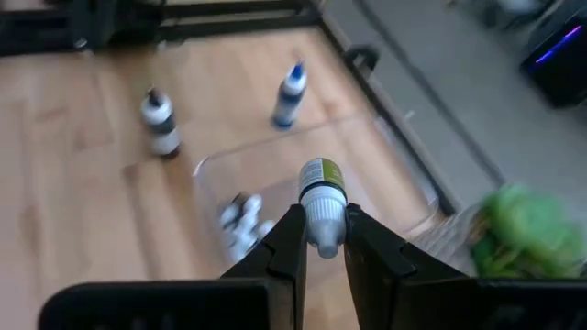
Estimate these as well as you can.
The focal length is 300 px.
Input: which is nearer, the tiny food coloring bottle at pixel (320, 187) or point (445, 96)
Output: tiny food coloring bottle at pixel (320, 187)
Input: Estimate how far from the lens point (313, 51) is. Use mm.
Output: 579
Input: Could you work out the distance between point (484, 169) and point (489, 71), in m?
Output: 0.983
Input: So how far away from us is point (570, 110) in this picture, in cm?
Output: 227.3
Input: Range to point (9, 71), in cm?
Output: 40.7
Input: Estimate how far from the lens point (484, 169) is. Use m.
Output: 1.765
